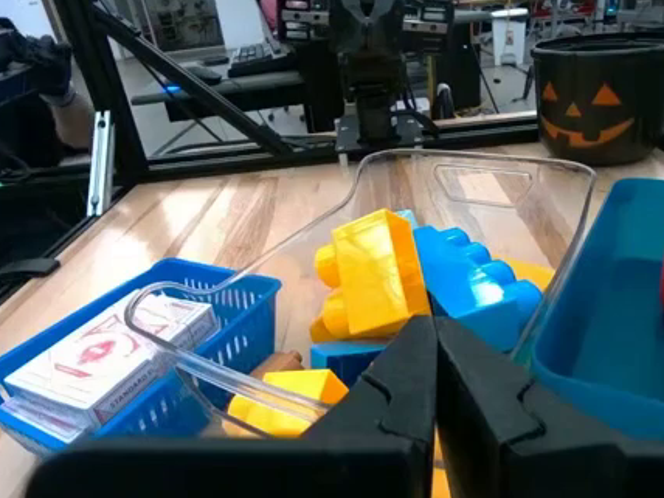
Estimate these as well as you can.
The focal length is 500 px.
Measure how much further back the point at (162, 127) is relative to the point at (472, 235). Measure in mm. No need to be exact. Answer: 679
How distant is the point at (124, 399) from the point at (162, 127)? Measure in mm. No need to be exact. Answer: 986
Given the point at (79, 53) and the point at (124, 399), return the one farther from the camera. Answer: point at (79, 53)
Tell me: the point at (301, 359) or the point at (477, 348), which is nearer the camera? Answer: point at (477, 348)
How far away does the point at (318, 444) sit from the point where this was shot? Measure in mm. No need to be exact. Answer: 35
